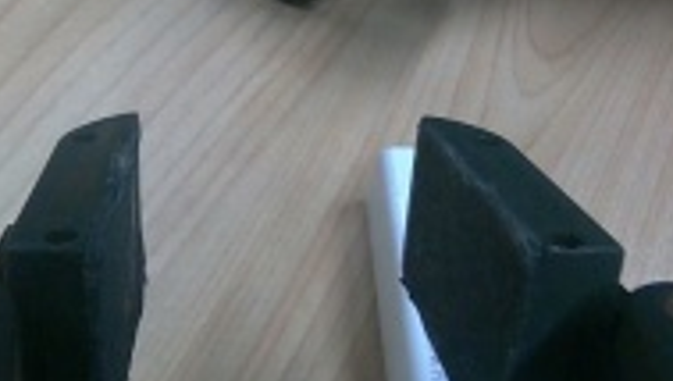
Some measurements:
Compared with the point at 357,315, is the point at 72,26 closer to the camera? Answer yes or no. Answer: no
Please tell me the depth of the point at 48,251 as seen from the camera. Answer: 2.8 inches
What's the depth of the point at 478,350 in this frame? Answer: 3.5 inches
